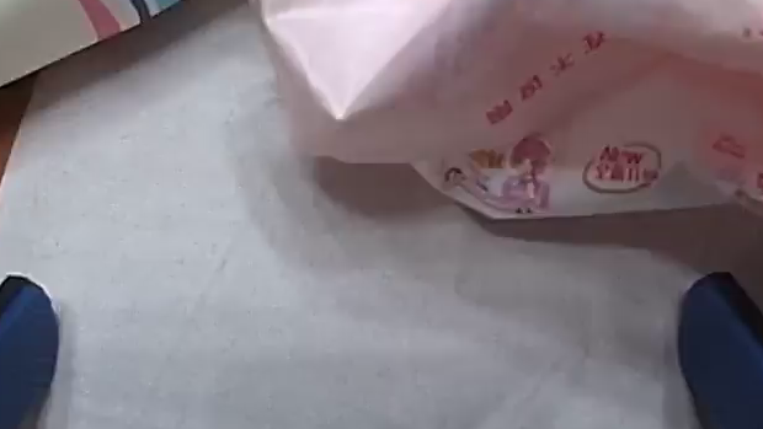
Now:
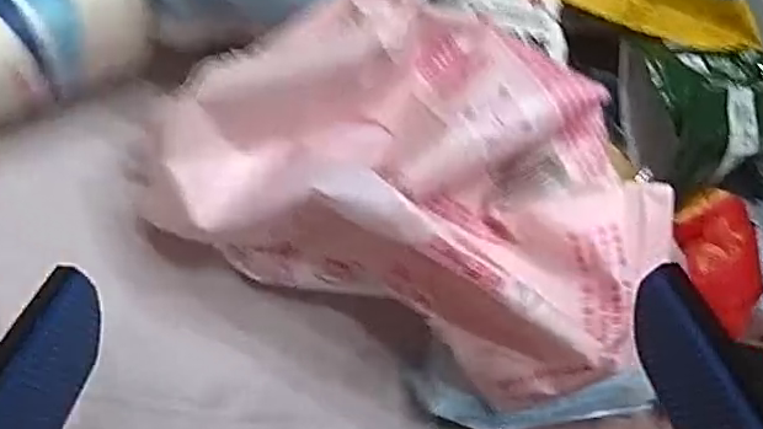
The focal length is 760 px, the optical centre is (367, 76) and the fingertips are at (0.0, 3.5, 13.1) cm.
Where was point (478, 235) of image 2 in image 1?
out of view
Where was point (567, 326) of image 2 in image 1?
out of view
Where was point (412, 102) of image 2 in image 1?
out of view
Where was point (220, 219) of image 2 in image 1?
[370, 92]
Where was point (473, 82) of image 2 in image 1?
out of view
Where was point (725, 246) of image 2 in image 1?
out of view
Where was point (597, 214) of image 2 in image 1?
out of view
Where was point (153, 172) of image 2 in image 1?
[276, 61]
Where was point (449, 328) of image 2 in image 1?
out of view
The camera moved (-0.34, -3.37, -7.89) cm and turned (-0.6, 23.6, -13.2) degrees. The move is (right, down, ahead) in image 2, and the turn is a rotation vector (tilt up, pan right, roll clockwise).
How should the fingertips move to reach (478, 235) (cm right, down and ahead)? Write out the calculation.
Same point in image 1: out of view, so can't triangulate
Estimated depth ≈ 16.7 cm
Right of the camera = (x − centre x) × depth / focal length = (478 − 367) × 16.7 / 760 = 2.4 cm
Down from the camera = (y − centre y) × depth / focal length = (235 − 76) × 16.7 / 760 = 3.5 cm
Offset = (right, down, depth) − fingertips = (2.4, 3.5, 16.7) − (0.0, 3.5, 13.1) = (2.4, 0.0, 3.6) cm
Would closing now pinch that exact spot? no
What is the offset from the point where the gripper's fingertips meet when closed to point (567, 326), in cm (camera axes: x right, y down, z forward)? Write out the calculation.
Same point in image 1: out of view, so can't triangulate
Estimated depth ≈ 16.5 cm
Right of the camera ≈ 4.6 cm
Down from the camera ≈ 5.8 cm
Offset = (right, down, depth) − fingertips = (4.6, 5.8, 16.5) − (0.0, 3.5, 13.1) = (4.6, 2.3, 3.4) cm
Would closing now pinch that exact spot? no
